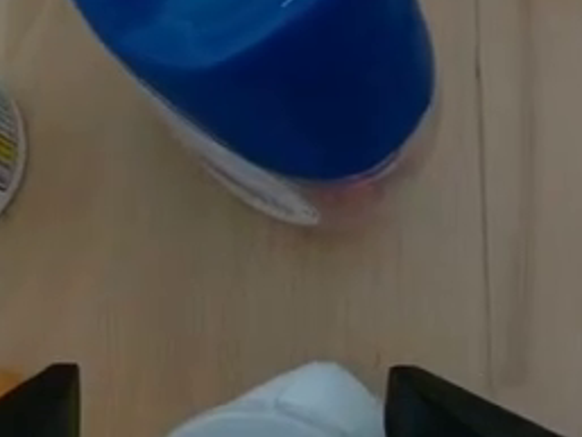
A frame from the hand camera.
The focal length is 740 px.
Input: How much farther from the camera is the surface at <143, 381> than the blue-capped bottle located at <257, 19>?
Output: About 8.6 cm
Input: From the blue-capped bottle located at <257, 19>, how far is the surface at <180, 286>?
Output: About 10.2 cm
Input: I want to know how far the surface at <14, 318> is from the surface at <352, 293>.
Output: About 9.0 cm
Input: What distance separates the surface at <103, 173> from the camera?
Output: About 19.3 cm
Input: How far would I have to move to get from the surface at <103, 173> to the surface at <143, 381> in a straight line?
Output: About 5.7 cm
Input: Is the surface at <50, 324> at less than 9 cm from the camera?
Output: No
